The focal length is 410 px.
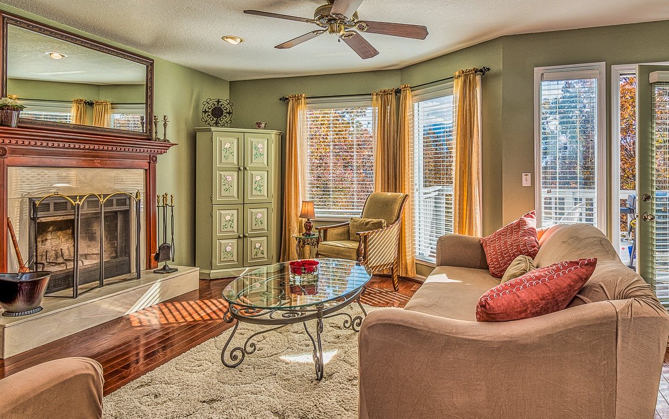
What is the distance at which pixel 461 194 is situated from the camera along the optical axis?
4.13 m

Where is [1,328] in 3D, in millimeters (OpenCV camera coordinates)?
(-2173, 777, 2867)

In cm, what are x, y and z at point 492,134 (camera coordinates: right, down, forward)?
(153, -73, 385)

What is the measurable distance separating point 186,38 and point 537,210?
12.0 ft

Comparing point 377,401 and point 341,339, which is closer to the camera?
point 377,401

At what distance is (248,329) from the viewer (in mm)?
3236

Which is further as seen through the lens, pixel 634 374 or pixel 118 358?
pixel 118 358

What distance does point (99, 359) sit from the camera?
111 inches

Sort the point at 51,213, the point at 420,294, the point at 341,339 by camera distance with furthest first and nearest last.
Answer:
the point at 51,213
the point at 341,339
the point at 420,294

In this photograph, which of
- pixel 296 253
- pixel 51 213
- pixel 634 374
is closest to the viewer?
pixel 634 374

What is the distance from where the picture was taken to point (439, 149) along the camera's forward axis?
4.51 m

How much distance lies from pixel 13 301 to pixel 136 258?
1192 mm

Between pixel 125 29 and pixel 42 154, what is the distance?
4.25 feet

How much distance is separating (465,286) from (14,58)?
3790 millimetres

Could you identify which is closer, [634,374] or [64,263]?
[634,374]

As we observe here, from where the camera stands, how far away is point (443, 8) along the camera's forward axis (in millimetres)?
3106

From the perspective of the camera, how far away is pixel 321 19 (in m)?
2.77

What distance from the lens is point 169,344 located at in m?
3.04

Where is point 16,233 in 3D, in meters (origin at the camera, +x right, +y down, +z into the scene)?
(-2.44, 0.18, 3.34)

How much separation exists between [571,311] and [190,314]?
10.5ft

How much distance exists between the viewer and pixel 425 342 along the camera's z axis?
4.48 ft

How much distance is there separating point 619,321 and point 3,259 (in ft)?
12.7

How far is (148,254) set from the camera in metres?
4.48
